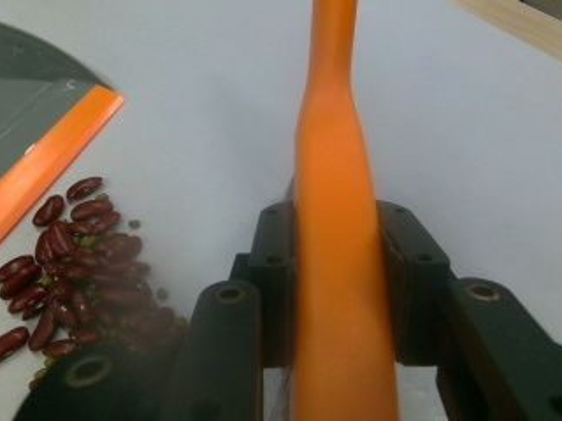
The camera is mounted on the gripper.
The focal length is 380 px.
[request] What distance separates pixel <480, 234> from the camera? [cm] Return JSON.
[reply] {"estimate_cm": 18.0}
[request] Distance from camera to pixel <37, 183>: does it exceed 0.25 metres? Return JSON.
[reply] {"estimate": false}
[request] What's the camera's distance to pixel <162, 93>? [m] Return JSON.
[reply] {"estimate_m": 0.223}
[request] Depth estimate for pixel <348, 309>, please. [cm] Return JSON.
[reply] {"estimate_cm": 7.9}
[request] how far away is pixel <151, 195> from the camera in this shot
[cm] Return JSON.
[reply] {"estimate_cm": 18.3}
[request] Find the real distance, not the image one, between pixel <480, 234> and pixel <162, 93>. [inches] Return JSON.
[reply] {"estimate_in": 7.4}
